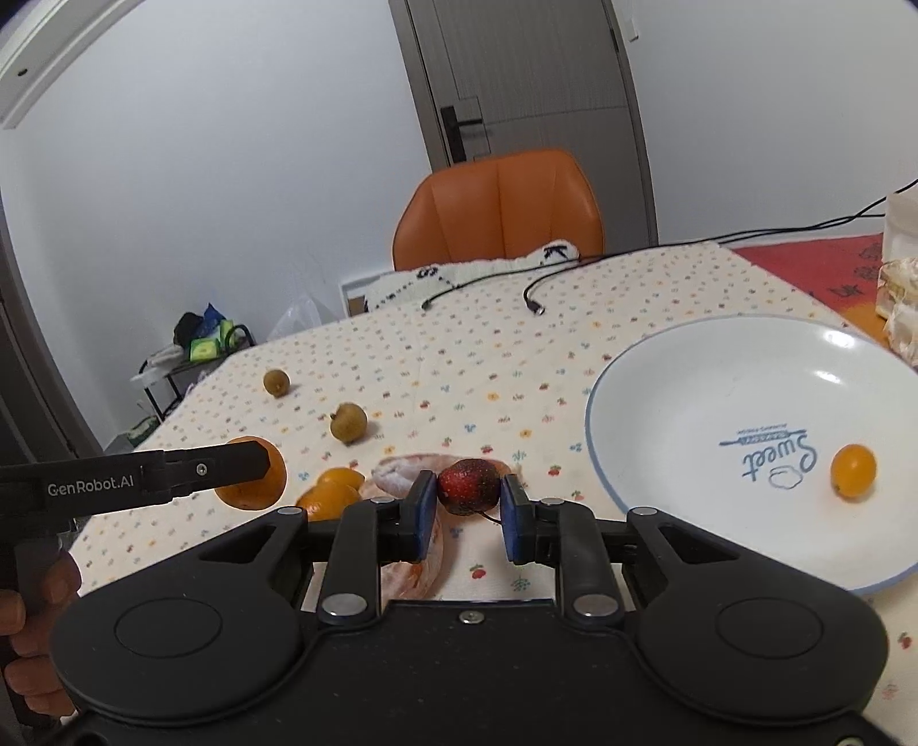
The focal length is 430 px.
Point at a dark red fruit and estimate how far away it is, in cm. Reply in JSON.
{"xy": [466, 485], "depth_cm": 13.0}
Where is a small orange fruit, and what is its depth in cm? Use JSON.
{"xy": [259, 493], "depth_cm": 19.1}
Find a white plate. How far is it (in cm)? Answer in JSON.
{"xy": [718, 423], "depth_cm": 21.5}
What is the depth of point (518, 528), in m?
0.096
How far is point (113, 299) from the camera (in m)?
1.683
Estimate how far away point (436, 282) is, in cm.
87.5
